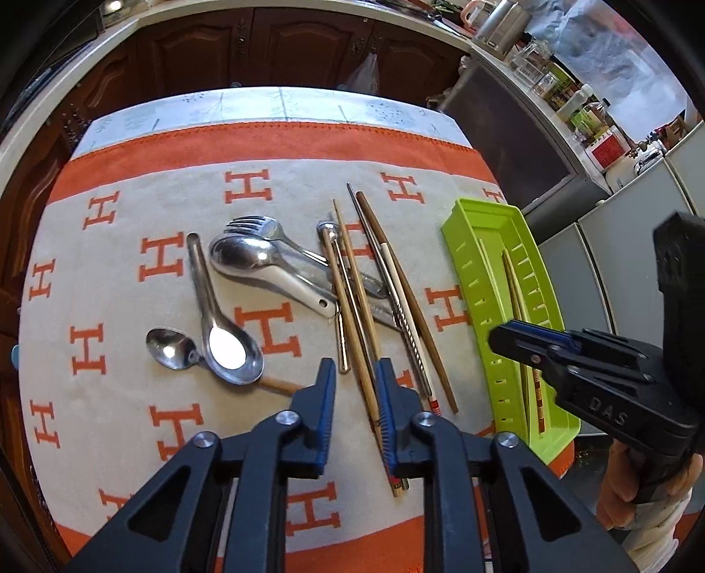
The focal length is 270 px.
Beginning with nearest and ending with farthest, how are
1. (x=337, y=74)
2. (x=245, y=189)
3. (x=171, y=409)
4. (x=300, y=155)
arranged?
(x=171, y=409) → (x=245, y=189) → (x=300, y=155) → (x=337, y=74)

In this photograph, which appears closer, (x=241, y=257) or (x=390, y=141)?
(x=241, y=257)

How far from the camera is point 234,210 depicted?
22.5 cm

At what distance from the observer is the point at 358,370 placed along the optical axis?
0.669 feet

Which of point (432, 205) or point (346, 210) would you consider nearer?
point (346, 210)

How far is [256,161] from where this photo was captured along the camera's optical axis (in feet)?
0.821

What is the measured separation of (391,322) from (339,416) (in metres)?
0.089

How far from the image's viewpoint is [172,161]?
224mm

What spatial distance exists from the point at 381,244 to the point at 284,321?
11.5 centimetres

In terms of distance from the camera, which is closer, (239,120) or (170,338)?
(170,338)

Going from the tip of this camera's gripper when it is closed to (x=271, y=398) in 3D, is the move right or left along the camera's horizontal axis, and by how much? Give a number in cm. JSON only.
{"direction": "left", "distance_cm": 5.9}

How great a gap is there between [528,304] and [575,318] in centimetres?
41.1

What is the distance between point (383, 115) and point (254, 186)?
251mm

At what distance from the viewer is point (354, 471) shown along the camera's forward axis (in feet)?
0.600

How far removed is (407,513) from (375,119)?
0.480 metres

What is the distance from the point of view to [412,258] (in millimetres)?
262

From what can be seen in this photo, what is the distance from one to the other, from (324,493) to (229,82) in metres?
1.006

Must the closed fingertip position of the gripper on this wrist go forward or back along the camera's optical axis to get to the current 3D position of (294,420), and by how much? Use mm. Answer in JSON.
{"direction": "back", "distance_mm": 56}

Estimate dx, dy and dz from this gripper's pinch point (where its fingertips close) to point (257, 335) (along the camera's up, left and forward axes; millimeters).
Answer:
(7, 71, 68)

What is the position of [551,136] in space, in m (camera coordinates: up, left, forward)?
(0.410, -0.507, 0.452)

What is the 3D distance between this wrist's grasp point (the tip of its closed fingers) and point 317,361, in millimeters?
80

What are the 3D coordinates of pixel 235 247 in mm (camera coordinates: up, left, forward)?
(41, 92, 202)

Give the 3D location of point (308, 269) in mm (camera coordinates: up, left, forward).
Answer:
(25, 36, 225)

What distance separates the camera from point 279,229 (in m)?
0.213

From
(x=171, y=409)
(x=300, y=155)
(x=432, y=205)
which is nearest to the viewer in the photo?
(x=171, y=409)

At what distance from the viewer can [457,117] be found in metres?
0.752

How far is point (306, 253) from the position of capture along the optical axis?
0.741 feet
